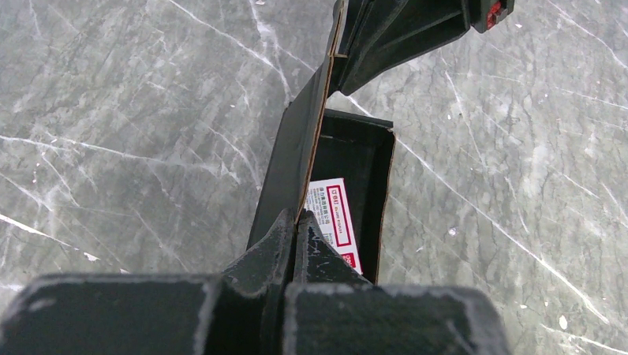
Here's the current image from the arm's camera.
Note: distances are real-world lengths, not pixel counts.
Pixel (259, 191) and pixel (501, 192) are 19.0 centimetres apart.
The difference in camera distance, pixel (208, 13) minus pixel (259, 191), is 5.5 centimetres.
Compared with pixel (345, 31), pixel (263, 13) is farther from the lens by 12.7 centimetres.
